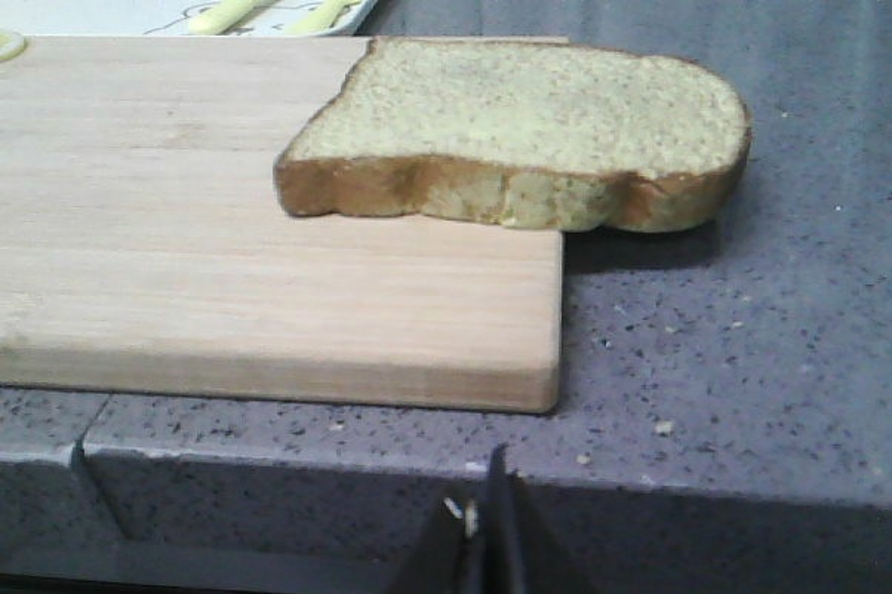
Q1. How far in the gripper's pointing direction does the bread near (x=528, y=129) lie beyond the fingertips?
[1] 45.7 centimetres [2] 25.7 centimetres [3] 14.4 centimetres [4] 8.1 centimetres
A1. [3]

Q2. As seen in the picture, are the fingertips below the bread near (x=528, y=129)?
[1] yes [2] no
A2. [1]

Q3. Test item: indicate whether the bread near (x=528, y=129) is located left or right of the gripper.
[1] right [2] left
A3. [1]

